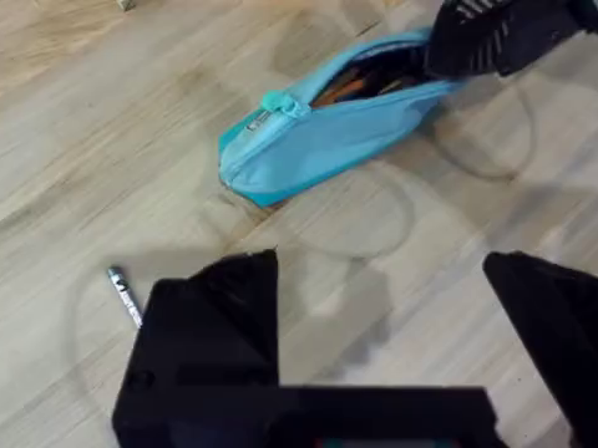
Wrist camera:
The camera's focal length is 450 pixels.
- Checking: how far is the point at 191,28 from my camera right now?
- 42.8 centimeters
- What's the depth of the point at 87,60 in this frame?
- 40.6 centimeters
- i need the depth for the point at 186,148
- 41.2 centimeters
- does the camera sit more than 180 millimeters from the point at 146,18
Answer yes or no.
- Yes
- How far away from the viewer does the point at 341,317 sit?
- 41.7 centimeters
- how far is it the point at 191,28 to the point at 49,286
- 26.8 centimeters
